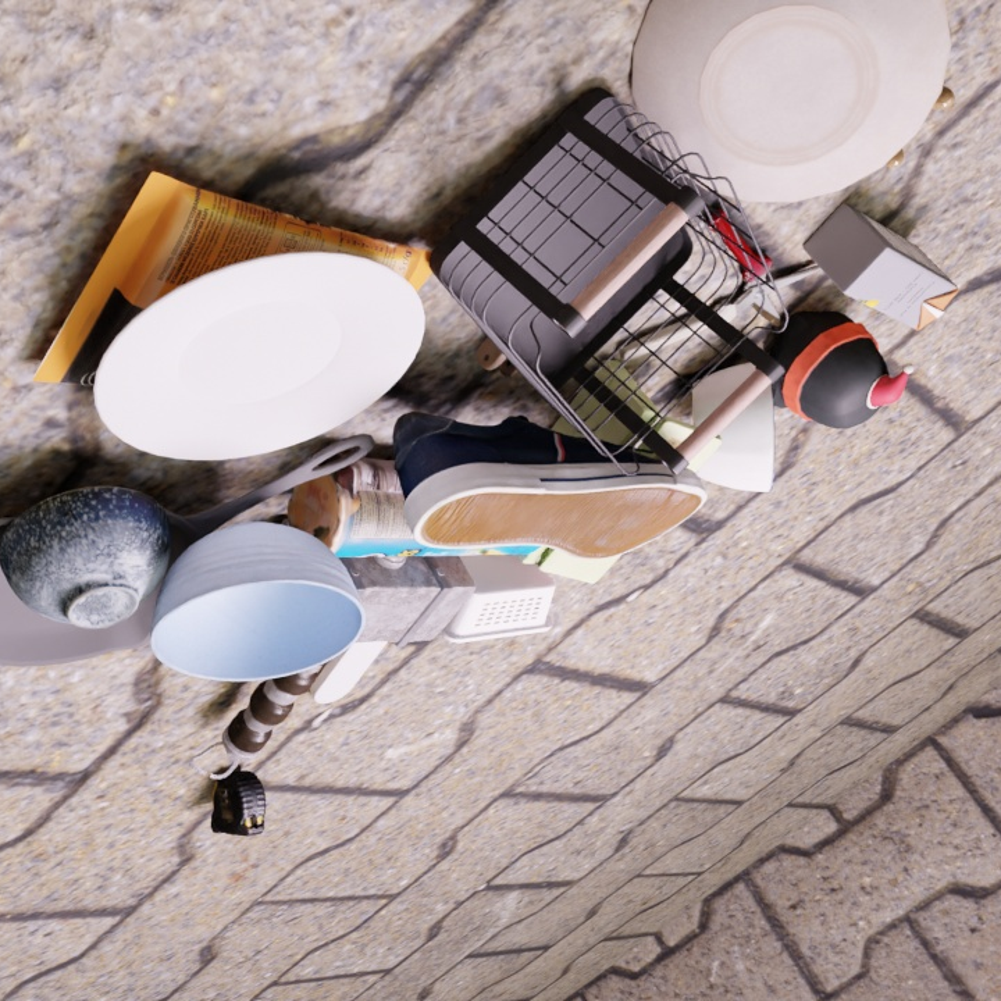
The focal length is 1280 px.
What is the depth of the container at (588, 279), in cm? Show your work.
Endpoints: (537, 135), (778, 377)
Real size: about 23.0 cm
Apparent size = sqrt((778 - 537)^2 + (377 - 135)^2) = 342 px
Distance from the camera = focal length * real size / apparent size = 1280 * 23.0 / 342 = 86.1 cm
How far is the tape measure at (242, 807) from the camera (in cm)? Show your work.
Endpoints: (238, 770), (238, 835)
Real size: about 6.6 cm
Apparent size = 835 - 770 = 65 px
Distance from the camera = focal length * real size / apparent size = 1280 * 6.6 / 65 = 130.0 cm
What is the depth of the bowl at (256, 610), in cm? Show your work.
Endpoints: (153, 616), (363, 616)
Real size: about 15.0 cm
Apparent size = 363 - 153 = 210 px
Distance from the camera = focal length * real size / apparent size = 1280 * 15.0 / 210 = 91.4 cm
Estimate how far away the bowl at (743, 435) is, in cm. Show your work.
Endpoints: (736, 365), (736, 490)
Real size: about 11.0 cm
Apparent size = 490 - 365 = 125 px
Distance from the camera = focal length * real size / apparent size = 1280 * 11.0 / 125 = 112.6 cm
